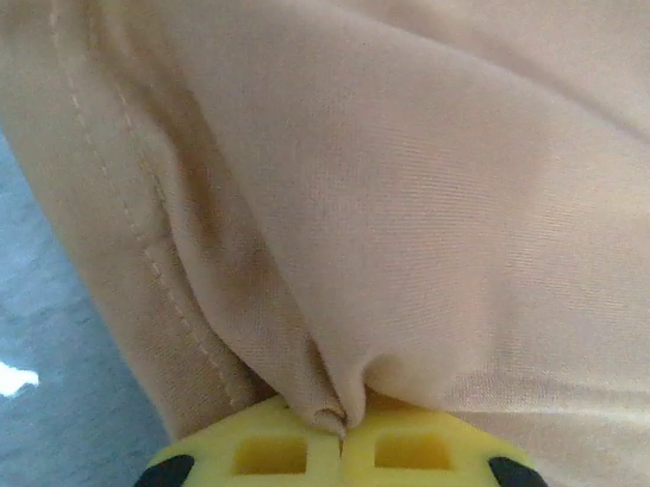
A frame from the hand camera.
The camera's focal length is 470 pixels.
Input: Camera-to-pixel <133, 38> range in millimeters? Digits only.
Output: 72
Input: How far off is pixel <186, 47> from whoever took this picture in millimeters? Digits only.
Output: 70
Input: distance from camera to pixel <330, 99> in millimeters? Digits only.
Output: 70
